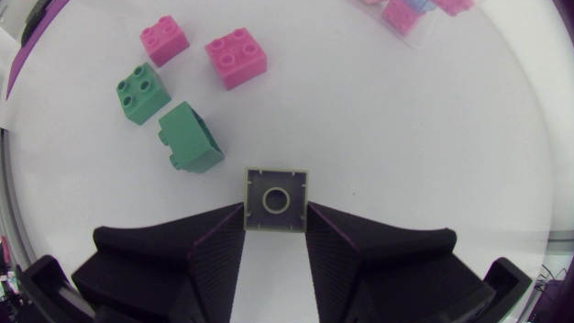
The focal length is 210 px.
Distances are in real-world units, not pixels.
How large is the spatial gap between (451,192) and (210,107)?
8.00 inches

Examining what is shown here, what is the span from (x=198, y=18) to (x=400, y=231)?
202 millimetres

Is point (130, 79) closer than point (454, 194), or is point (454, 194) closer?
point (130, 79)

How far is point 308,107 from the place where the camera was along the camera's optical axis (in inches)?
5.31

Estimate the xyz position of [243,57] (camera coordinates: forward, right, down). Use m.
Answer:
(0.116, -0.027, -0.064)

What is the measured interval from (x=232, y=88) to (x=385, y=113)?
111mm

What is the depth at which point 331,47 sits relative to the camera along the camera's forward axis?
0.472 ft

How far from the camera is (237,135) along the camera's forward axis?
12.8cm

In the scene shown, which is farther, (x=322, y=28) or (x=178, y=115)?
(x=322, y=28)

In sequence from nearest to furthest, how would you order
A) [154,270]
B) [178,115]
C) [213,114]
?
[154,270]
[178,115]
[213,114]

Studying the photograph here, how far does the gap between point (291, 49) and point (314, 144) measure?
75 millimetres

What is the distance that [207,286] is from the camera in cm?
4.9

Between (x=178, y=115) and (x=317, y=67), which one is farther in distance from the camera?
(x=317, y=67)

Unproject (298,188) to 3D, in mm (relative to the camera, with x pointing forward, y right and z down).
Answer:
(102, 6, 13)

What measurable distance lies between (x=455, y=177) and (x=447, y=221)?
39 millimetres

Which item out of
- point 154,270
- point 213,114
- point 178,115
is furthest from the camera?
point 213,114

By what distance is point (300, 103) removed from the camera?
0.135 meters

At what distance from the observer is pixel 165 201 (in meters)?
0.118

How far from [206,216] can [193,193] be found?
0.056 m

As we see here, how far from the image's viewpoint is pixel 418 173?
0.446 feet

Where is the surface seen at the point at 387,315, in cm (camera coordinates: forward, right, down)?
(2.8, 1.9, 2.9)

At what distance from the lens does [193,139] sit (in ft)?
0.312

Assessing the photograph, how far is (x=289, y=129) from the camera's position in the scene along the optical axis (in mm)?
132
